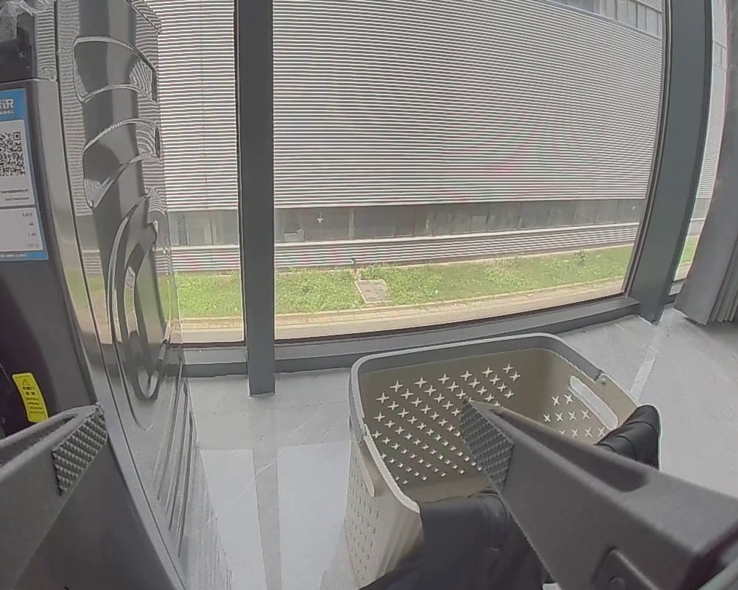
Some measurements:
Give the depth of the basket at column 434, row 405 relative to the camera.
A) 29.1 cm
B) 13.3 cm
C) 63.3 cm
C
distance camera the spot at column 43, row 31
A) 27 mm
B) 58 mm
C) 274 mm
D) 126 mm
D
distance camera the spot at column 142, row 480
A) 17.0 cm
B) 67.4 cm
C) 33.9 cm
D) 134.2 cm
C
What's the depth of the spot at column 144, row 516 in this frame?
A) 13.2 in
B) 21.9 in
A
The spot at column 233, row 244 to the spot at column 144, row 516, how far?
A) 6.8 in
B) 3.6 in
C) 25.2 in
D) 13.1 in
C
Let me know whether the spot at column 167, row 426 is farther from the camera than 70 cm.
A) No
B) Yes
A
